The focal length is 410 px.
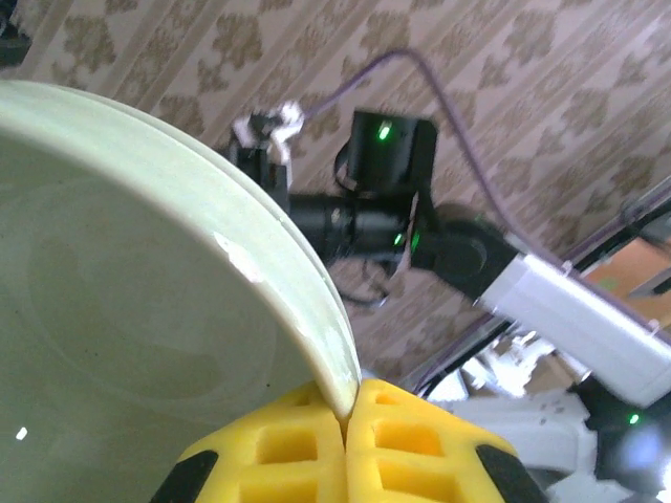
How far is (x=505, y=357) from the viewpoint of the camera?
1.309 metres

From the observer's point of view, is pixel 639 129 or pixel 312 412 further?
pixel 639 129

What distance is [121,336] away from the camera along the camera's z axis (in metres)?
0.135

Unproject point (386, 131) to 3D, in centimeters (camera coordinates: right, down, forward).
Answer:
(3.5, -9.1, 30.6)

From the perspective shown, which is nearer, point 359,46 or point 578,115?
point 359,46

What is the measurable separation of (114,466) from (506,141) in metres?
0.621

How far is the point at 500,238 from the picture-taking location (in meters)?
0.319

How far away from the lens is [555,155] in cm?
61.9

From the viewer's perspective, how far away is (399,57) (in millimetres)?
549

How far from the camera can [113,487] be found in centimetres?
13.2

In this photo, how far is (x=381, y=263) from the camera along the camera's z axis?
366 mm

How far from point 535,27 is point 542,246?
1.116ft

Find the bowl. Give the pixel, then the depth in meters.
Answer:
(126, 293), 0.128 meters

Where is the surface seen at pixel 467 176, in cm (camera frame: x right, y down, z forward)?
(19.8, -11.7, 63.1)

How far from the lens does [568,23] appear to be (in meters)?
0.536

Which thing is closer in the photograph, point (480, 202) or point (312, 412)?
point (312, 412)

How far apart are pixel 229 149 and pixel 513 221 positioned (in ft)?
1.767

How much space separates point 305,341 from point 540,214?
0.687 metres
